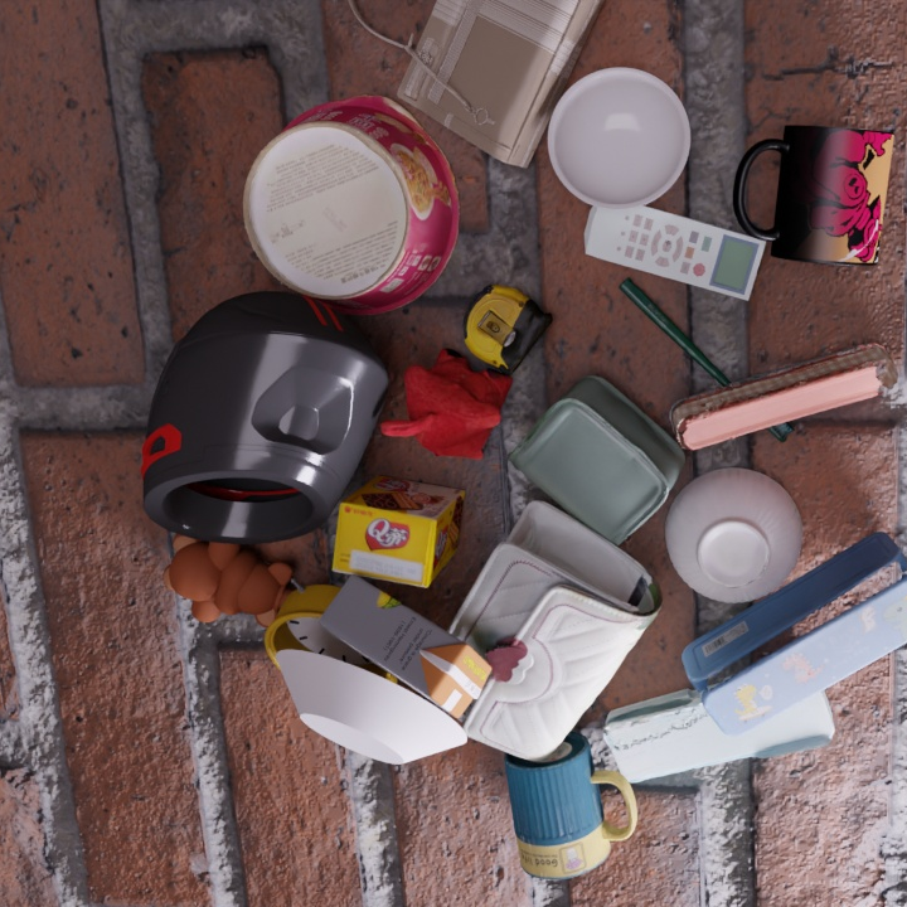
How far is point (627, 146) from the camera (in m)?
0.891
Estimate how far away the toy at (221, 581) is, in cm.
104.9
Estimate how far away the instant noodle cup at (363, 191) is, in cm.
93.9
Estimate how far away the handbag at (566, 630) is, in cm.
97.3
